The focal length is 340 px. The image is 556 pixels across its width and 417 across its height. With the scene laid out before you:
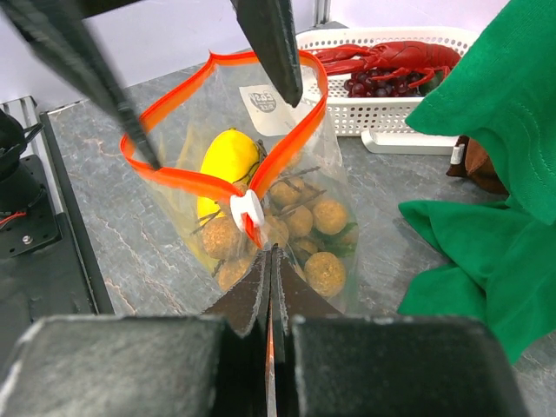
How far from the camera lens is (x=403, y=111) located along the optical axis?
50.1 cm

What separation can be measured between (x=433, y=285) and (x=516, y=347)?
0.299 feet

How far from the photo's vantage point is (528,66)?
0.493 ft

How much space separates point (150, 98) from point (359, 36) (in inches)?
16.31

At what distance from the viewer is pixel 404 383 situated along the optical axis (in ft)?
0.098

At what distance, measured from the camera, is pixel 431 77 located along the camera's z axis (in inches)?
21.51

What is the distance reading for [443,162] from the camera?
1.708 ft

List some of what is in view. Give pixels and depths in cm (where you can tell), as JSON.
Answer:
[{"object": "bag", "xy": [287, 130]}, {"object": "zipper", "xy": [187, 180], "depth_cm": 16.3}]

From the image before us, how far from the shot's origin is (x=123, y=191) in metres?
0.502

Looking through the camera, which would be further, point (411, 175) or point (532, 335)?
point (411, 175)

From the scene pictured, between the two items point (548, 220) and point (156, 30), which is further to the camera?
point (156, 30)

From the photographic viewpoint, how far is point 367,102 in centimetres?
48.1

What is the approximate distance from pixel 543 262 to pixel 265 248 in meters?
0.264

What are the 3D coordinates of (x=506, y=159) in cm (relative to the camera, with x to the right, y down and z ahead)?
(13.2, -2.9, 19.3)

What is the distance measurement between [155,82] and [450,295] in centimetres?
65.7

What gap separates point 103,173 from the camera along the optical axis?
530 millimetres

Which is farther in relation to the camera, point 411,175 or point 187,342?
point 411,175

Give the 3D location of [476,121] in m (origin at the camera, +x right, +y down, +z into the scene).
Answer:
(0.106, -0.047, 0.177)
